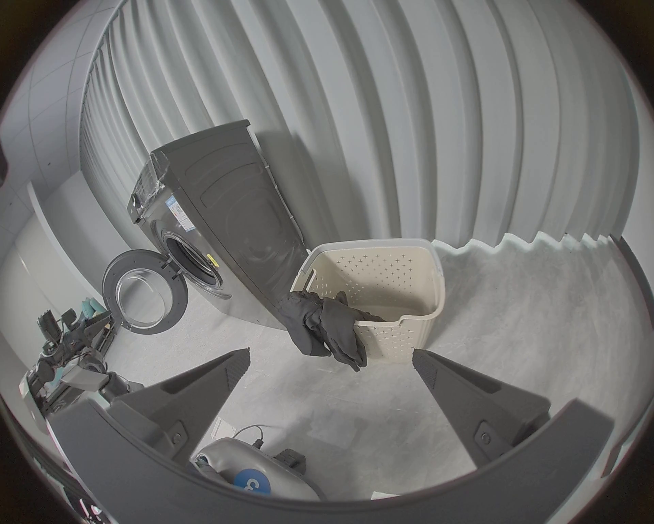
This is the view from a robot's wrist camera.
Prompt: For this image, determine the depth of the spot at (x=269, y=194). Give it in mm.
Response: 684 mm

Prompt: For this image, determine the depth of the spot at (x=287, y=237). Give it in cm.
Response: 78.8 cm

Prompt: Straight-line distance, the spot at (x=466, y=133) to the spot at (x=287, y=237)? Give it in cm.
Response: 85.9 cm

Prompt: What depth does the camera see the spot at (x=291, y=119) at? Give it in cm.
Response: 65.1 cm

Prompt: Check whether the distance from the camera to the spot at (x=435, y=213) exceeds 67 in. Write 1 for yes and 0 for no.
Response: 0

